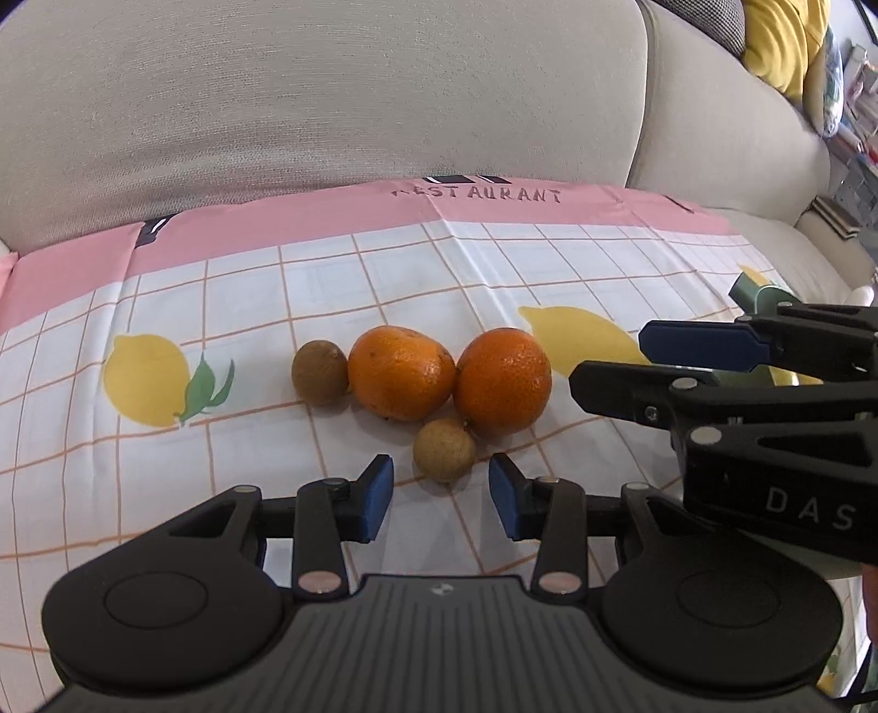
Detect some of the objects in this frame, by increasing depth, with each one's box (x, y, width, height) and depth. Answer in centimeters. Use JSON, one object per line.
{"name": "small brown round fruit", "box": [413, 418, 63, 65], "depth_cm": 16.0}
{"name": "small brown round fruit", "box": [291, 340, 57, 66], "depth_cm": 17.3}

